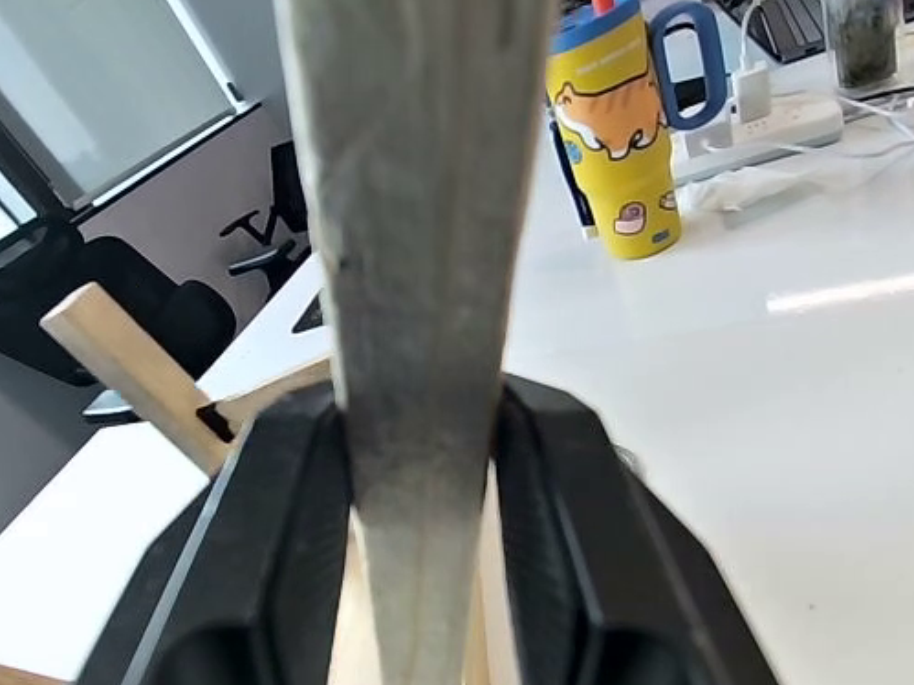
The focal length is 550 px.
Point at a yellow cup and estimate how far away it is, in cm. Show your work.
Position in the image: (609, 81)
Opposite edges: (563, 136), (718, 110)
Size in the image = sqrt((718 - 563)^2 + (136 - 110)^2) = 157 px
True size: about 13.2 cm
Distance = focal length * true size / size in the image = 550 * 13.2 / 157 = 46.2 cm
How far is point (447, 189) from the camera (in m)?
0.062
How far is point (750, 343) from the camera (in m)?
0.384
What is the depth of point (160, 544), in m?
0.064
